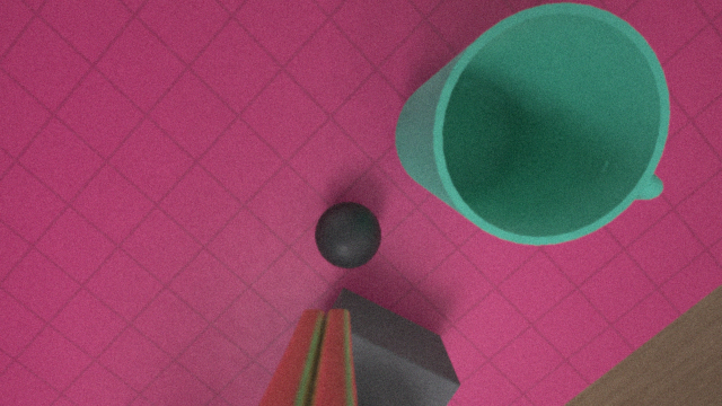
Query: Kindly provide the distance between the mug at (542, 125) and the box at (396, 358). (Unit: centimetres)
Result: I'd say 15.6 cm.
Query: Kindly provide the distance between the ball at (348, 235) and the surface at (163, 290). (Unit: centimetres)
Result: I'd say 15.4 cm.
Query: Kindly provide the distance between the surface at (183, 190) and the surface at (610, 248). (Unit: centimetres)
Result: I'd say 30.7 cm.
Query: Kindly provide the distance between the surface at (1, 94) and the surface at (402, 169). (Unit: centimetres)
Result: I'd say 26.6 cm.
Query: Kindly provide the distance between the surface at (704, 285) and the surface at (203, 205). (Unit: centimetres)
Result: I'd say 37.1 cm.
